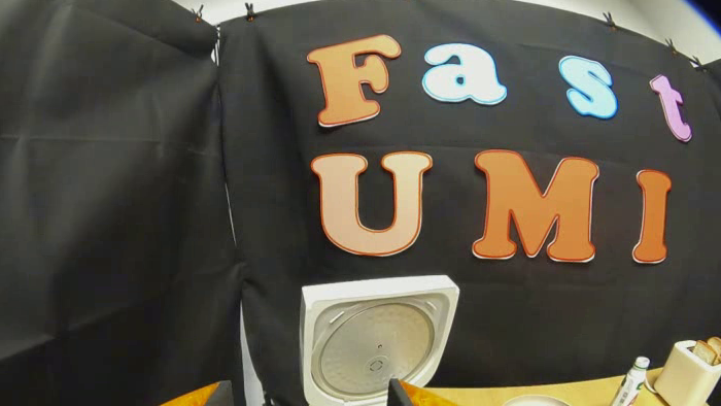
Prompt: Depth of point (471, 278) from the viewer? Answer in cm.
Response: Roughly 77.9 cm

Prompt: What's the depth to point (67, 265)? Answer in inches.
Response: Roughly 15.0 in

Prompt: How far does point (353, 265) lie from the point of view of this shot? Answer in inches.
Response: Roughly 33.9 in

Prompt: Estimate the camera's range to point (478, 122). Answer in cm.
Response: Roughly 77.7 cm

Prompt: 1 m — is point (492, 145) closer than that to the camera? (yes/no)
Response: Yes

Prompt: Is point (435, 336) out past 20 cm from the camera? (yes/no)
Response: Yes

